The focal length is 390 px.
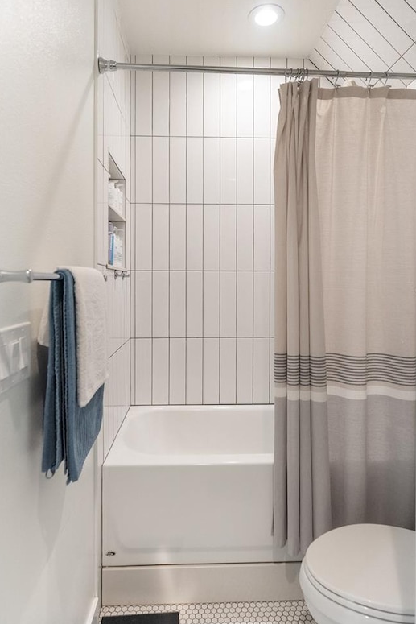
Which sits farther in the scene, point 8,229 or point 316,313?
point 316,313

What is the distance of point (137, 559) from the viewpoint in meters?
1.67

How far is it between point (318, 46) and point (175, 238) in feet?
4.39

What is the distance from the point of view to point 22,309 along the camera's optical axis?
0.88 meters

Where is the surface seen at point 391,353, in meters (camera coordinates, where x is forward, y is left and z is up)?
(1.59, -0.73, -0.16)

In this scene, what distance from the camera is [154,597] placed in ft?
5.54

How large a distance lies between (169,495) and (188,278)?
1.19m

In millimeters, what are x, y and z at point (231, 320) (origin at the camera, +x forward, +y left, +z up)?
(2394, -140, -50)

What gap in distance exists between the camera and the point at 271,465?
1660 millimetres

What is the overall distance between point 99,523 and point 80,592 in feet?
0.87

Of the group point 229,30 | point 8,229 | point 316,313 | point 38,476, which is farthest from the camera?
point 229,30

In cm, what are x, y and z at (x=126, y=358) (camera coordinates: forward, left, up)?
(221, 45, -26)

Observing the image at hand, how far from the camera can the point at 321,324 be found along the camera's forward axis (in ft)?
5.03

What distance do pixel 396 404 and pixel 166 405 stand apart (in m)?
1.28

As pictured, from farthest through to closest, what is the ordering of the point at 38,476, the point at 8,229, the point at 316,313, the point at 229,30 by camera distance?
the point at 229,30 → the point at 316,313 → the point at 38,476 → the point at 8,229

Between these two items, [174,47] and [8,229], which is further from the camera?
[174,47]

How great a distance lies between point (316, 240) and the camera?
1.53m

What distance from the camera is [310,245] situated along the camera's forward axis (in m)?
1.53

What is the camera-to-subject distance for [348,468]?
162cm

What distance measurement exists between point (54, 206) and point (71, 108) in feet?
1.17

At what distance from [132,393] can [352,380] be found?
1.30 metres

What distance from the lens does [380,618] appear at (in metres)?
1.08

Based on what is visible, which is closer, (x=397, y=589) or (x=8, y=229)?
(x=8, y=229)
